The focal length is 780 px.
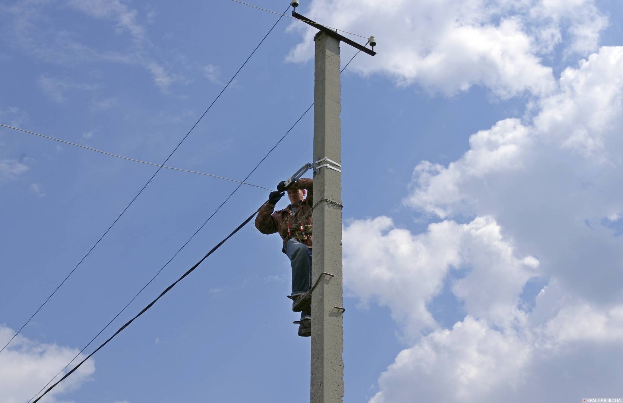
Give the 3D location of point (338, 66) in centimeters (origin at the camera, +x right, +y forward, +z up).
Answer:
(27, 775, 135)

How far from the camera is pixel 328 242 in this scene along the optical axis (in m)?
6.73

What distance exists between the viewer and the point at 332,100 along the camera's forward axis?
7500 mm

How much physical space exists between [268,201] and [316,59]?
1681 mm

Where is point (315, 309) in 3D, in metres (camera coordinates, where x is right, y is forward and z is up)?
(0.04, 6.53, -0.91)

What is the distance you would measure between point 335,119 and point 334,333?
2.15m

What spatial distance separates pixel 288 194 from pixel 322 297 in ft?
8.29

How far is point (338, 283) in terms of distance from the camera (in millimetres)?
6633

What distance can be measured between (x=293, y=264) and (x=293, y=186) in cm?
82

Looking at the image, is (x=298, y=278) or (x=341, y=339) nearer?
(x=341, y=339)

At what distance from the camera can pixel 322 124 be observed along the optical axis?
7332 mm

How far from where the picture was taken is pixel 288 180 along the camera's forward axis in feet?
25.7

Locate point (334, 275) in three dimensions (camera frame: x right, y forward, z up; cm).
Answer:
(19, 663, -63)

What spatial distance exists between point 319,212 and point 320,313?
0.96 m

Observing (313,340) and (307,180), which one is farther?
(307,180)

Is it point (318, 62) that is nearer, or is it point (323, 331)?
point (323, 331)

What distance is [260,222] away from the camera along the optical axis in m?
8.70

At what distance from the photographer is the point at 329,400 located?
6.06 meters

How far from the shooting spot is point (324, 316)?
636 cm

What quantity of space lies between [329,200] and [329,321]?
1156mm

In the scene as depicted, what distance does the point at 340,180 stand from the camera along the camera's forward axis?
7164 millimetres
